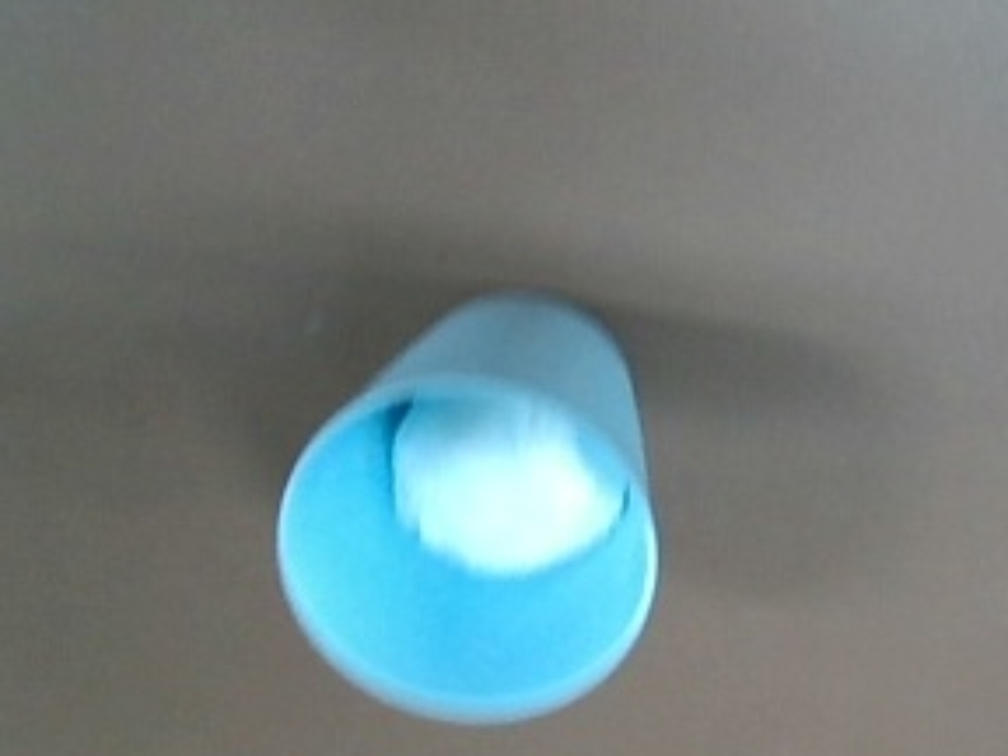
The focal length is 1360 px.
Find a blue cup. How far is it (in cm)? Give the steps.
Location: (463, 645)
Endpoints: (435, 325), (493, 724)
Size in pixels = √((493 − 435)² + (724 − 325)²) = 403 px
Physical size ≈ 9.1 cm
Depth = focal length × physical size ÷ size in pixels = 1360 × 9.1 ÷ 403 = 30.7 cm
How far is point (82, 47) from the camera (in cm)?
31.4
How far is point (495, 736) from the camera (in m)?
0.39
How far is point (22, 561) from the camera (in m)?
0.37
